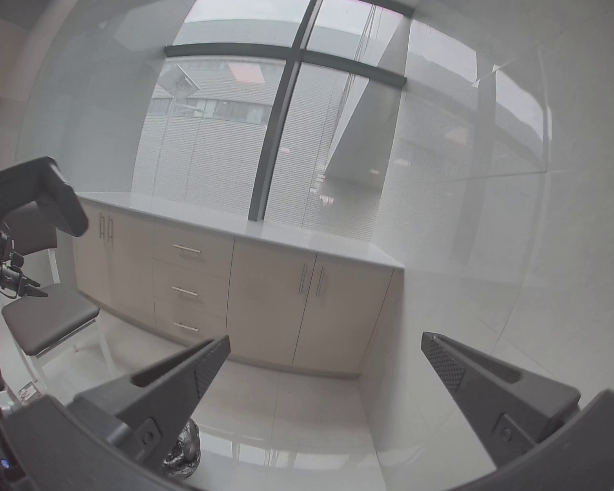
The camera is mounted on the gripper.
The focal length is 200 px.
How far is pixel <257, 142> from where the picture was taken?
It's about 1228 millimeters away.
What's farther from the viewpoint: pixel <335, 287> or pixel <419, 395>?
The farther one is pixel <335, 287>.
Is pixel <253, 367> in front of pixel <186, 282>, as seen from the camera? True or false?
false
